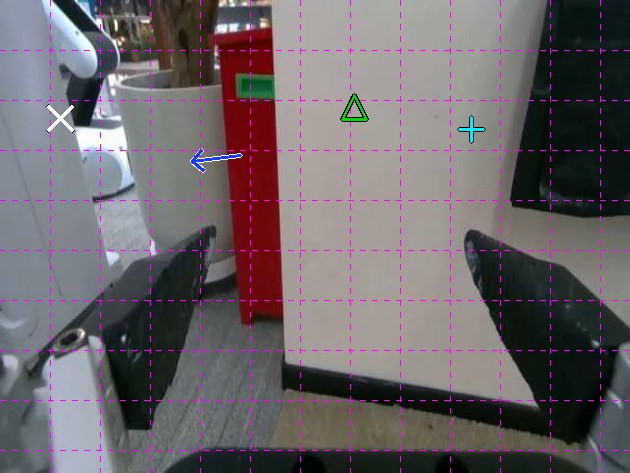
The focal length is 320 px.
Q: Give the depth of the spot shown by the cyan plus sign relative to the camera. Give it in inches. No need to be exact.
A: 20
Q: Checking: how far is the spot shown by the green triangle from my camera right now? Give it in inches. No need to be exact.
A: 21
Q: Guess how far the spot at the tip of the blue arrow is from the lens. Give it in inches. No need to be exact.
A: 33
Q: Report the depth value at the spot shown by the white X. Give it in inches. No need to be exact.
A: 32
